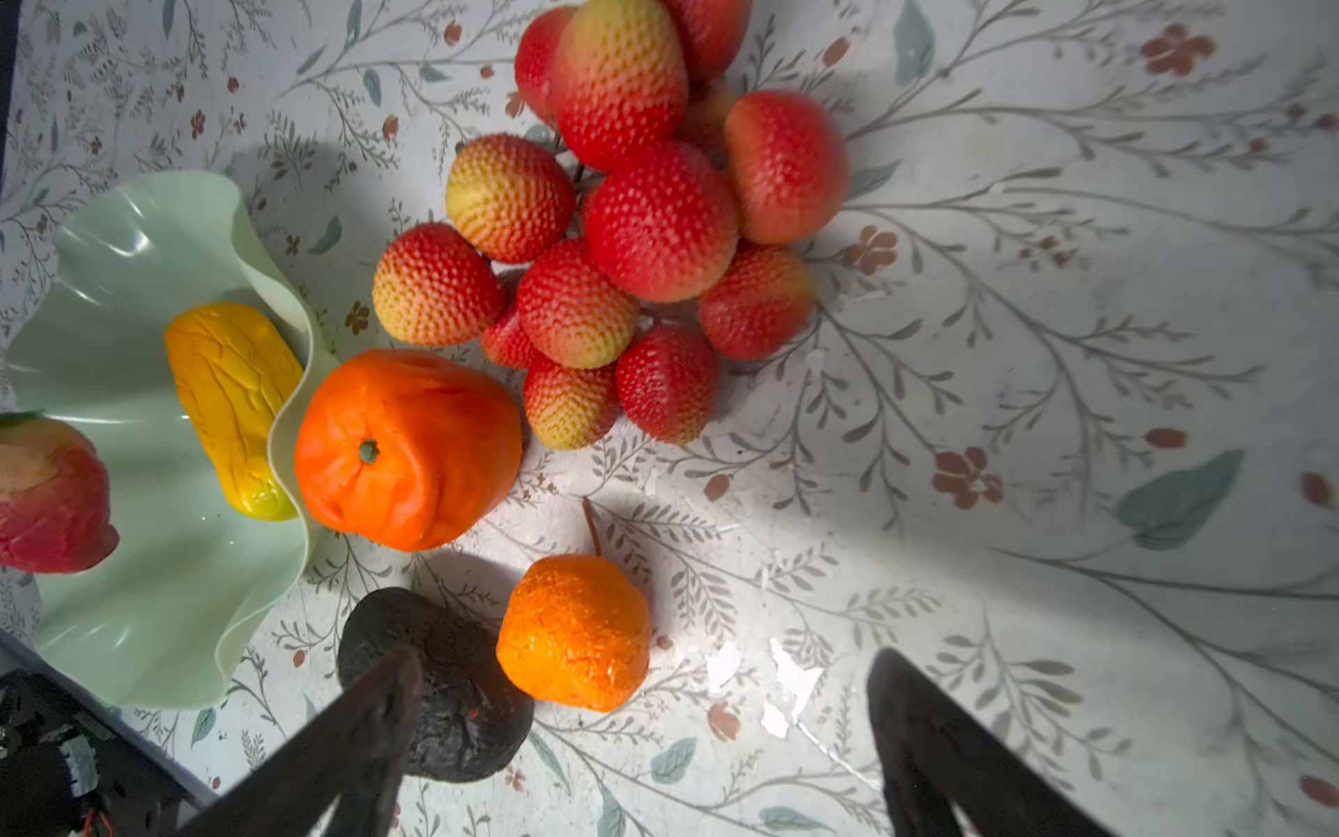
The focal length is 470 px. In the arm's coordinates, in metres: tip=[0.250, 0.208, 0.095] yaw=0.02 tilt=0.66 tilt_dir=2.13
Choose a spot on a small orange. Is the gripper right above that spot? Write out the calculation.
Small orange: at (572, 630)
Where the gripper would land: (727, 572)
Error right in the image: about -0.039 m
Error up in the image: about -0.009 m
Image right, in the arm's axes = (cos(yaw), sin(yaw)) = (cos(0.02), sin(0.02)) = (1.000, 0.020)
Image up, in the arm's axes = (-sin(yaw), cos(yaw)) = (-0.020, 1.000)
Move = error right * image right + error up * image up = -0.039 * (1.000, 0.020) + (-0.009) * (-0.020, 1.000) = (-0.039, -0.010) m
New position = tip + move = (0.250, 0.208) + (-0.039, -0.010) = (0.211, 0.198) m
Distance to move = sqrt((-0.039)^2 + (-0.010)^2) = 0.040 m
Lined up (within 0.02 m)? 0.040 >= 0.02, so no
